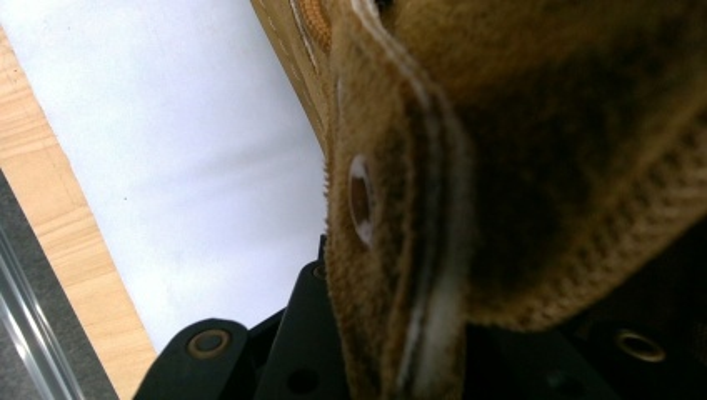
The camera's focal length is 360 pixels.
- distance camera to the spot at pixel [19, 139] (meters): 0.19
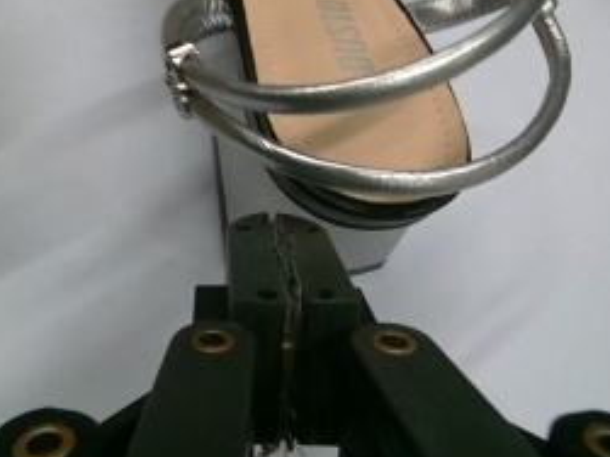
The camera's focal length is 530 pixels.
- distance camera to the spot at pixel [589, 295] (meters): 0.19
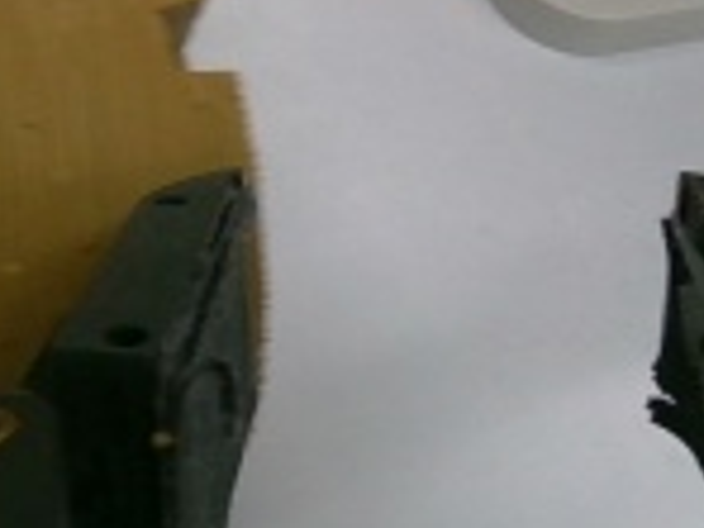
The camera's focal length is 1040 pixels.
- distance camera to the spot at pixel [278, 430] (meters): 0.18
